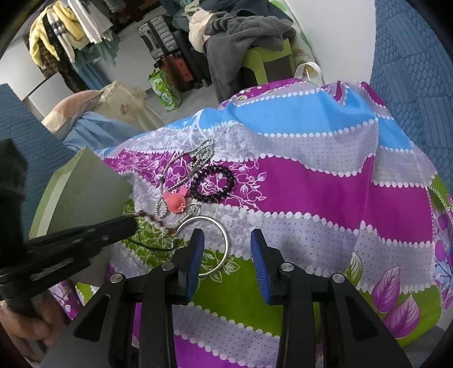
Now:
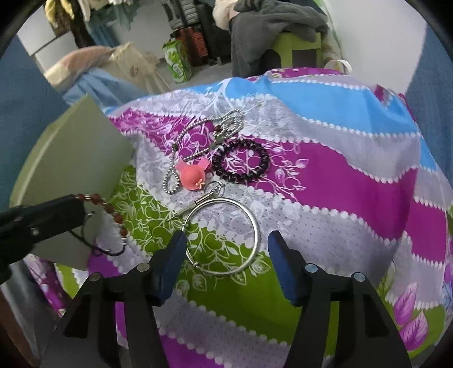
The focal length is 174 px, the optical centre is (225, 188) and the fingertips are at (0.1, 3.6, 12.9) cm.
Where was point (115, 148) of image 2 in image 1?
[115, 186]
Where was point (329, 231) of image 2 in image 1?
[286, 231]
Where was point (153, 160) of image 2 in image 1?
[146, 193]
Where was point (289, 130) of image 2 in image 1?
[249, 150]
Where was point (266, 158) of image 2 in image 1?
[231, 179]
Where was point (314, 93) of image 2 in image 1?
[273, 108]
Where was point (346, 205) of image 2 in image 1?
[301, 205]
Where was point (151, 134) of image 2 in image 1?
[143, 171]
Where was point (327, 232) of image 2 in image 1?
[285, 232]
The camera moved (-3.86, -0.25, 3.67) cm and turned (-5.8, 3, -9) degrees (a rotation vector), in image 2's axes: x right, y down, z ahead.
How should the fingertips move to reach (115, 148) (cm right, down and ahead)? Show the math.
Same point in image 1: (115, 186)
Lens distortion: too large to triangulate
Depth ~ 17.8 cm
Right of the camera ~ -13.4 cm
Down from the camera ~ -4.9 cm
Offset = (right, down, depth) - fingertips = (-13.4, -4.9, 17.8) - (0.1, 3.6, 12.9) = (-13.5, -8.5, 4.9) cm
If I closed now, would that point be between the fingertips? no
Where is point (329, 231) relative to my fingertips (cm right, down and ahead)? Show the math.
Same point in image 1: (286, 231)
Lens distortion: too large to triangulate
Depth ~ 11.5 cm
Right of the camera ~ 8.1 cm
Down from the camera ~ 3.3 cm
Offset = (right, down, depth) - fingertips = (8.1, 3.3, 11.5) - (0.1, 3.6, 12.9) = (8.0, -0.3, -1.4) cm
If I closed now, would that point be between the fingertips? no
